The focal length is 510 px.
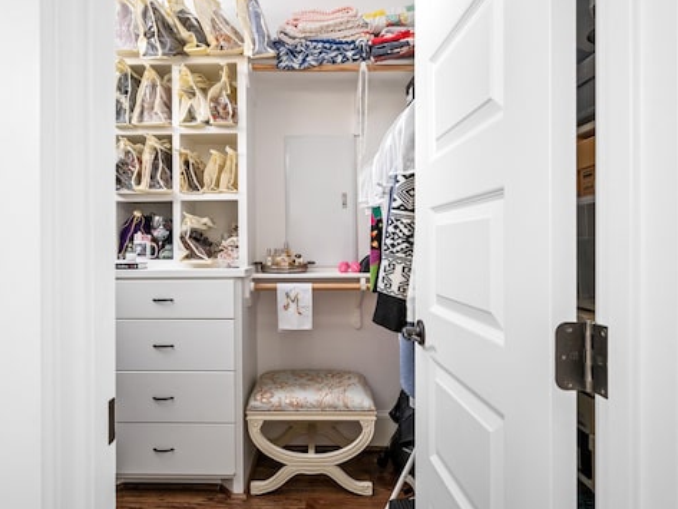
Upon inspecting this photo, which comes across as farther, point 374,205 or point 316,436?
point 316,436

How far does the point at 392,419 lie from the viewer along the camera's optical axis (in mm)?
2632

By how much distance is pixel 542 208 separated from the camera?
71 centimetres

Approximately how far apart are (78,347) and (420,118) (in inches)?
40.1

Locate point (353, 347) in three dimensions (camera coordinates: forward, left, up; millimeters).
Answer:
(2743, -73, -498)

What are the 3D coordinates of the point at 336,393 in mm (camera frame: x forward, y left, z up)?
(2292, 16, -621)

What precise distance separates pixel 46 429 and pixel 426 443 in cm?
98

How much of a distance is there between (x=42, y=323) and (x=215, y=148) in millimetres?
2320

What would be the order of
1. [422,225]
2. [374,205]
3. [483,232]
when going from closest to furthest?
[483,232]
[422,225]
[374,205]

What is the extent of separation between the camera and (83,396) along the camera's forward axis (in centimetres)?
53

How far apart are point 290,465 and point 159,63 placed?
77.5 inches

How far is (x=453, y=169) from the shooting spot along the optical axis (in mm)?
1050

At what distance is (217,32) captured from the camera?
2.35 metres

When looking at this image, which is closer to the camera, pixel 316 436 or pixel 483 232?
pixel 483 232

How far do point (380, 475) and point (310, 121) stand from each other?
5.95 feet

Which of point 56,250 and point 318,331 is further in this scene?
point 318,331

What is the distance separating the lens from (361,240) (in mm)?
2736

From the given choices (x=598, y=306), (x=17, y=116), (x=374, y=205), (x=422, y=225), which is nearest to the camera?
(x=17, y=116)

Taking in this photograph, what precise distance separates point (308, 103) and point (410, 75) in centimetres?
55

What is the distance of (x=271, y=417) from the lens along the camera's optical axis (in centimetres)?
222

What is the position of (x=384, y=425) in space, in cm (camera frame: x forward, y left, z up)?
(272, -24, -90)

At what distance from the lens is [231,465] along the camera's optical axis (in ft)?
7.20

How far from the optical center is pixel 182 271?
216cm
